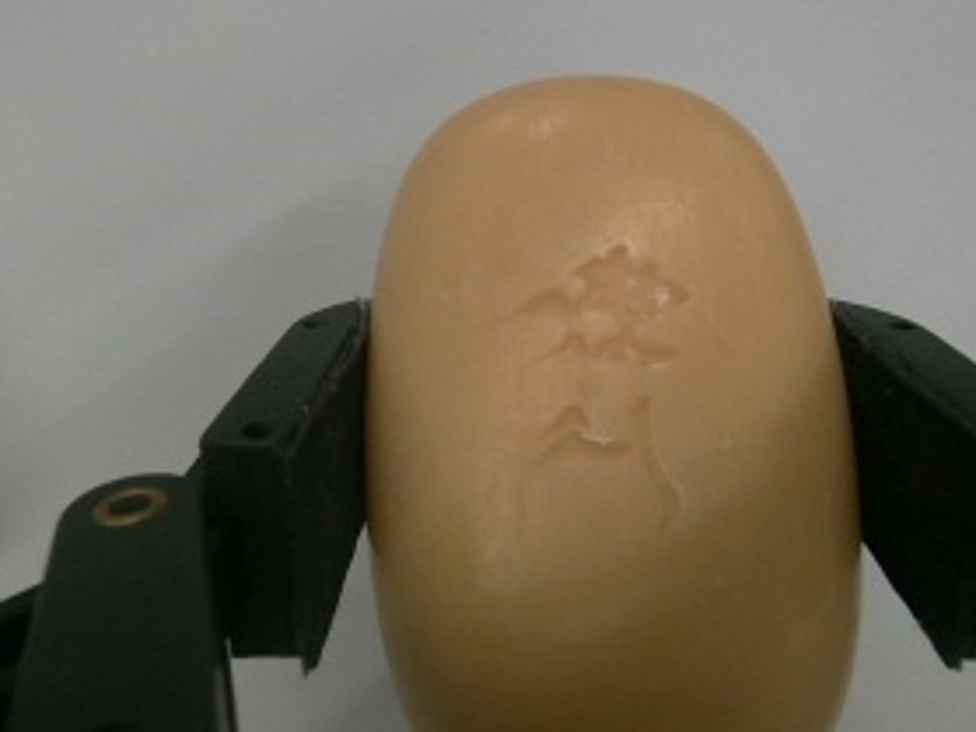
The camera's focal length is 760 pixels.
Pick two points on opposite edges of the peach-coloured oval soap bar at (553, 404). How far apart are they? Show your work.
Physical span ≈ 5.2 cm
Edge pixels: (372, 404), (844, 404)
Span in the image = 844 − 372 = 472 px
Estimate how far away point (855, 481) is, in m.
0.085
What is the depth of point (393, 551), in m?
0.079
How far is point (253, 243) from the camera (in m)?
0.164
